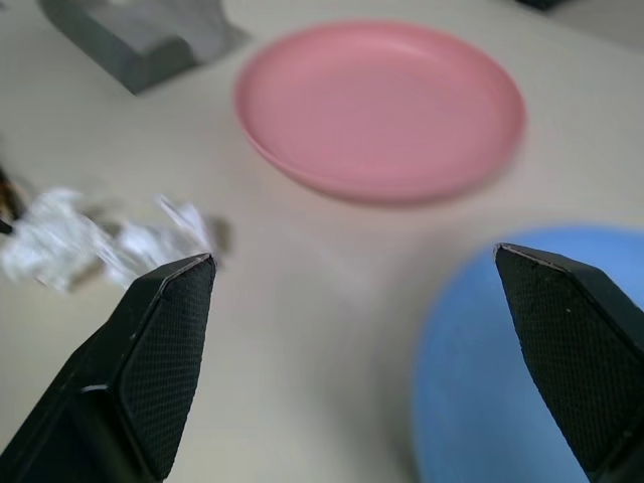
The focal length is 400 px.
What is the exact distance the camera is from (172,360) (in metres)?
0.073

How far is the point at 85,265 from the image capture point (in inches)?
7.79

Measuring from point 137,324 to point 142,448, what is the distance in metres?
0.019

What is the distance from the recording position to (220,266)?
0.706ft

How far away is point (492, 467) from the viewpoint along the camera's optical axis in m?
0.140

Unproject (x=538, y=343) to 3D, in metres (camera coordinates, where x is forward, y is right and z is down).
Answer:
(0.082, 0.046, 0.022)

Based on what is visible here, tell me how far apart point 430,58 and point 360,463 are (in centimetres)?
31.6

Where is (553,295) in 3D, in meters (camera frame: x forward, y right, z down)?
(0.077, 0.046, 0.011)

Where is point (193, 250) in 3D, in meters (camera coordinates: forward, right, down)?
(0.201, -0.061, 0.005)

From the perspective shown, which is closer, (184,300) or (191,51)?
(184,300)

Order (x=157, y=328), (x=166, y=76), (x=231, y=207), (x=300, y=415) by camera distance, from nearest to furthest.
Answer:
(x=157, y=328)
(x=300, y=415)
(x=231, y=207)
(x=166, y=76)

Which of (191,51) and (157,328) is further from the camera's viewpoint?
(191,51)

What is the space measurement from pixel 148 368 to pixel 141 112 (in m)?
0.281

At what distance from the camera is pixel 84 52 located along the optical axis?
0.344 meters

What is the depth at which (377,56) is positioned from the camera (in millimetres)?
344

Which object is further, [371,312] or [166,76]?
[166,76]

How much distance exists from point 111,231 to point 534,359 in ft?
0.720

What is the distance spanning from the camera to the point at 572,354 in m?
0.072

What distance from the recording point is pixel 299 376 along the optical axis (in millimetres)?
179

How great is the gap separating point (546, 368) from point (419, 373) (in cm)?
8.4

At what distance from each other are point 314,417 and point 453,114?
0.240m

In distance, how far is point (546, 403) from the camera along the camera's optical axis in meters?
0.080

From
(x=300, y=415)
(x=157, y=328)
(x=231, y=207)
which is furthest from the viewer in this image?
(x=231, y=207)
